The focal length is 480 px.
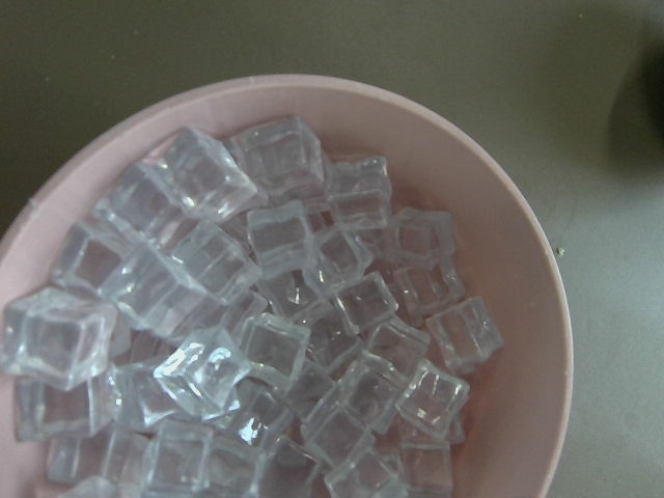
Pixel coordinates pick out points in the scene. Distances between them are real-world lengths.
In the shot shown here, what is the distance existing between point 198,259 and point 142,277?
2.3 centimetres

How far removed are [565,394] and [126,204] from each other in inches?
6.83

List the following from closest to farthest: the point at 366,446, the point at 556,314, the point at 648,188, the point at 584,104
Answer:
the point at 556,314
the point at 366,446
the point at 584,104
the point at 648,188

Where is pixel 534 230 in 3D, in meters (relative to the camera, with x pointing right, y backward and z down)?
(0.074, -0.176, -0.006)

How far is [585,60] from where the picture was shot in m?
0.305

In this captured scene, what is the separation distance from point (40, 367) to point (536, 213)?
0.269m

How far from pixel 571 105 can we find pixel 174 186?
25.7 cm

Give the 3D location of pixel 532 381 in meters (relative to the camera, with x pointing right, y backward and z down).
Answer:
(0.081, -0.195, 0.055)

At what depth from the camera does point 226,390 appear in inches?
7.08

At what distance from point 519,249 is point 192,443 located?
0.471 ft

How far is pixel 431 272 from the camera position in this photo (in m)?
0.210

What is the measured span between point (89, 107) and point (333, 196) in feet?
0.397

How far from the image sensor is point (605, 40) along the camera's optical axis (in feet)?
1.015

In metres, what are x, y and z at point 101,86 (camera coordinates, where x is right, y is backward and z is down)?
(-0.106, -0.218, -0.073)

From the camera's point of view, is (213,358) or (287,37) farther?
(287,37)

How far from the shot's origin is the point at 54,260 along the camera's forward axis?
5.99 inches

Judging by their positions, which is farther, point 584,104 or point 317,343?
point 584,104

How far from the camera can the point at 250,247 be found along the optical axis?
0.192 meters

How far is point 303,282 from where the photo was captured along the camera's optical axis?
0.203 meters

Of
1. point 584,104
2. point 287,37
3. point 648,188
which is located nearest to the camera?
point 287,37

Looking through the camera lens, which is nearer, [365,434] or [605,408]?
[365,434]

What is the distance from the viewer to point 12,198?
0.208 m

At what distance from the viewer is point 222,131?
6.63 inches
